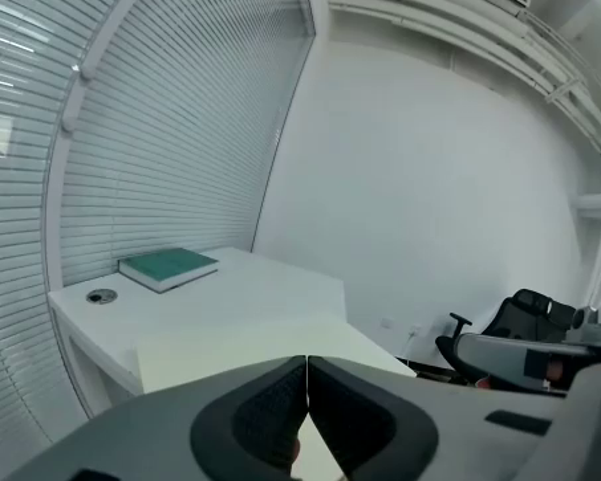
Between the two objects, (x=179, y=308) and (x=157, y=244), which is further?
(x=157, y=244)

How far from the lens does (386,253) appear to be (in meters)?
1.322

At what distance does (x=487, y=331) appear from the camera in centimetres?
113.8

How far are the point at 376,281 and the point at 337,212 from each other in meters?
0.560

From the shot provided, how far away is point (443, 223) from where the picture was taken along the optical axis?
1.254 m

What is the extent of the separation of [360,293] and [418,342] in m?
0.690

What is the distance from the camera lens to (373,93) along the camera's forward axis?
121.6 centimetres

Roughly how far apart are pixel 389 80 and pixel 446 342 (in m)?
1.952

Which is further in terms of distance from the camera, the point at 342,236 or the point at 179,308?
the point at 342,236

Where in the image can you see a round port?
(102,297)

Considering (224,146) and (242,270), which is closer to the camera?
(242,270)

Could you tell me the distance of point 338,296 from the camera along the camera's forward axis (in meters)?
0.674

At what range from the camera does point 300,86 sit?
1243mm

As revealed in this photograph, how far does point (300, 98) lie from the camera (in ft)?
4.103

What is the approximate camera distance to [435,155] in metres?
1.213

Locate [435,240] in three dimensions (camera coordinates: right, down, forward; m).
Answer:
(0.968, -0.013, 1.272)

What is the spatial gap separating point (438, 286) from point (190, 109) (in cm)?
175.6

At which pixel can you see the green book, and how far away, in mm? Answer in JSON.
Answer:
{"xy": [167, 269], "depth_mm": 456}

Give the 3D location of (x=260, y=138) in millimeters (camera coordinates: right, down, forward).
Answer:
(-218, -560, 1037)
